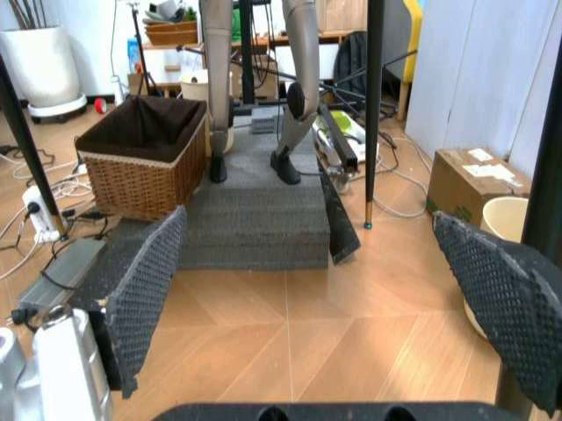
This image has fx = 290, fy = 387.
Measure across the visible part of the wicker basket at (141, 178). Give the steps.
Real size ≈ 45.4 cm
Edge pixels: (93, 191), (205, 162)
Apparent size = sqrt((205 - 93)^2 + (191 - 162)^2) = 116 px
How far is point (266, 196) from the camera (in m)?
1.19
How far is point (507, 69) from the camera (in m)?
1.09
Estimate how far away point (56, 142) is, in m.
2.06
